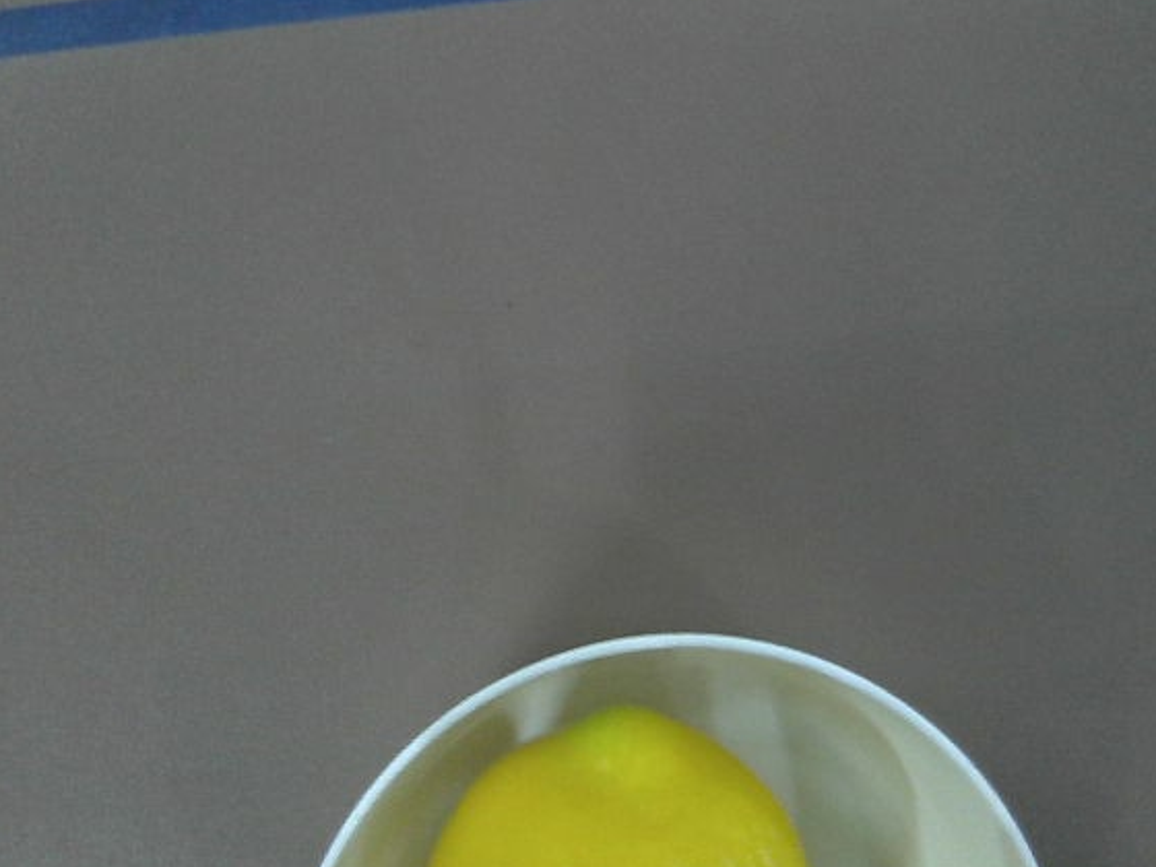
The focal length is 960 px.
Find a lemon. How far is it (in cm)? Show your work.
Pixel: (628, 799)
Opposite edges: (463, 798), (775, 798)
Span in pixels = 775 − 463 = 312 px
Actual span ≈ 5.2 cm
Distance from the camera = focal length × actual span / span in pixels = 960 × 5.2 / 312 = 16.0 cm
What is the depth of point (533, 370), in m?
0.194
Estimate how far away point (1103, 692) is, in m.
0.194
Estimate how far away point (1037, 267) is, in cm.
19.6
